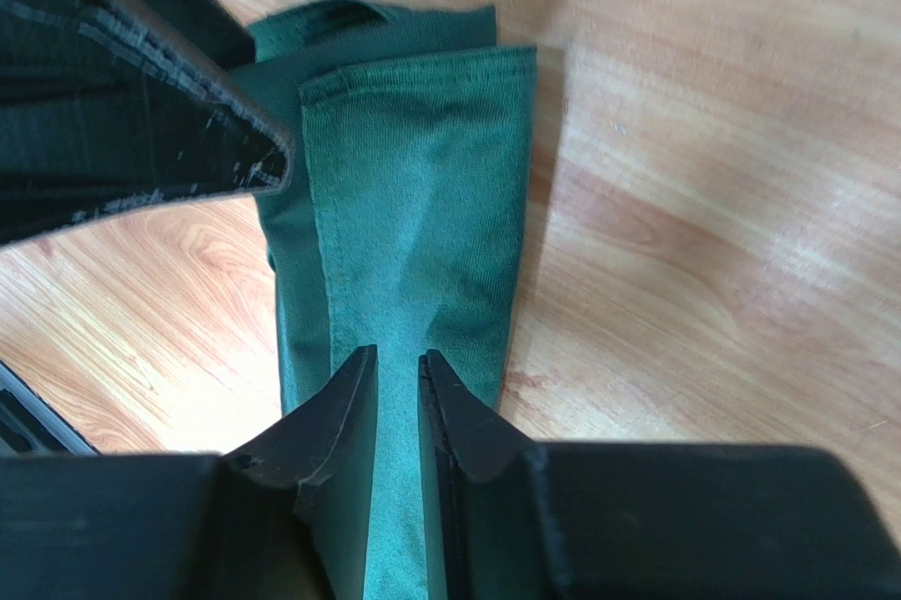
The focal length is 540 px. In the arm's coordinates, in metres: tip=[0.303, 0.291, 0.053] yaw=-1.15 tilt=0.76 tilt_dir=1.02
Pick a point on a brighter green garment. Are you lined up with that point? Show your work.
Brighter green garment: pixel (398, 94)
Where the gripper would land if it went straight down: (430, 335)
Error right in the image ≈ -0.003 m
Error up in the image ≈ 0.070 m
Image right, in the arm's axes = (cos(yaw), sin(yaw)) = (cos(-1.15), sin(-1.15)) = (0.408, -0.913)
Image up, in the arm's axes = (-sin(yaw), cos(yaw)) = (0.913, 0.408)
Move = error right × image right + error up × image up = -0.003 × (0.408, -0.913) + 0.070 × (0.913, 0.408) = (0.063, 0.031) m
Target = tip + move = (0.303, 0.291) + (0.063, 0.031) = (0.366, 0.322) m
Length of the move = √(0.063² + 0.031²) = 0.070 m
Lined up (within 0.02 m)? 0.070 ≥ 0.02, so no
